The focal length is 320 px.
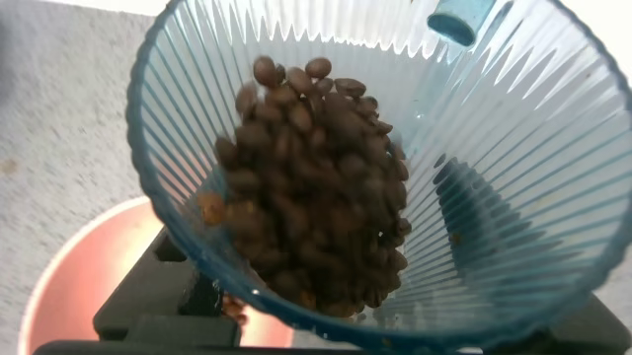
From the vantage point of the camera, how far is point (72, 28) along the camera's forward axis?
1.129 feet

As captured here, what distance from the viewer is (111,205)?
0.898 feet

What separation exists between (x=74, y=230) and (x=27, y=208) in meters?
0.045

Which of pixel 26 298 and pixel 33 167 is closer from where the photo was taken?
pixel 26 298

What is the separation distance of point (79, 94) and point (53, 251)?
156 millimetres

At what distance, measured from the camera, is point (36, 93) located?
1.009ft

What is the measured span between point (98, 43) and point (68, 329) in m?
0.291

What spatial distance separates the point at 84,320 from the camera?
0.671ft

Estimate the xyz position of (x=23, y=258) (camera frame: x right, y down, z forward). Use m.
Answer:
(-0.228, 0.061, 0.249)

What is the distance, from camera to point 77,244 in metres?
0.191

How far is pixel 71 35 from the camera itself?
0.340 metres

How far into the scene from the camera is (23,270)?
246mm

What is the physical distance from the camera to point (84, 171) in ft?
0.927

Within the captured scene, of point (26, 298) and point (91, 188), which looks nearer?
point (26, 298)

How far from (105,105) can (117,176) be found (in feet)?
0.264

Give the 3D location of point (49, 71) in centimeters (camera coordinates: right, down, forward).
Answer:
(-26.6, -11.0, 31.9)

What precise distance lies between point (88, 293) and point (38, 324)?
32mm

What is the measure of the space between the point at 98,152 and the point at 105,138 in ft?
0.049

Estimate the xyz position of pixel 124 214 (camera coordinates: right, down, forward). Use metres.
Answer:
(-0.121, 0.021, 0.205)

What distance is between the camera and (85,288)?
0.205 meters
